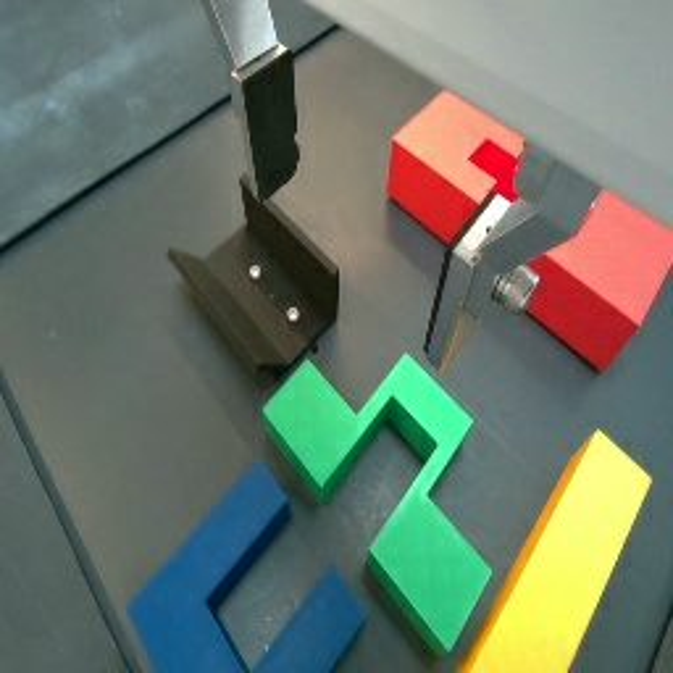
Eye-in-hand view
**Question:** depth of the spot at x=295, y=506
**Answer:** 29.0 centimetres

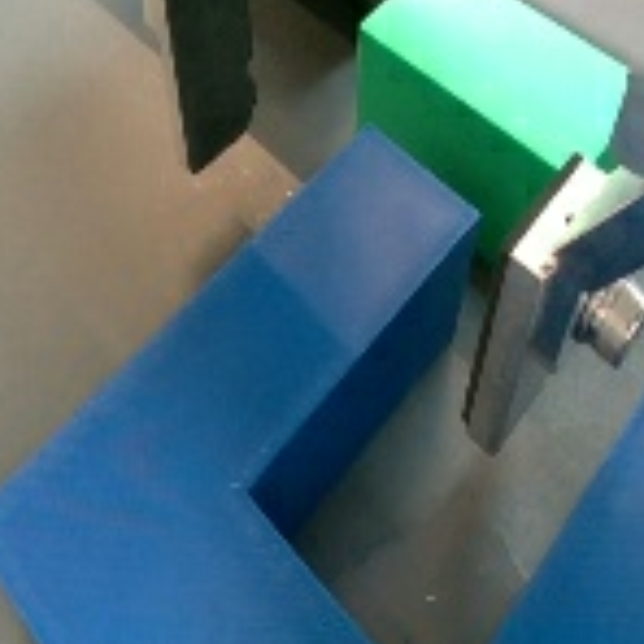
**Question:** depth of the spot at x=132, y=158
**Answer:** 18.9 centimetres

